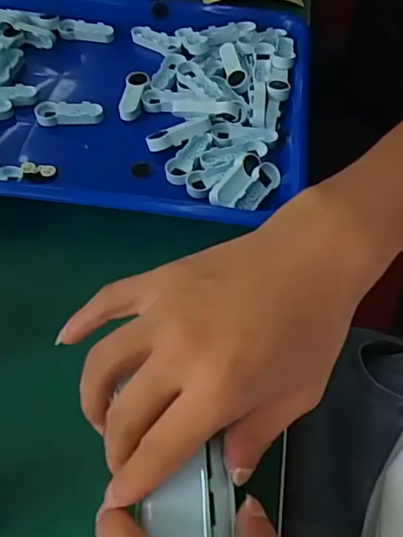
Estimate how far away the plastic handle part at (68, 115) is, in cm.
40.4
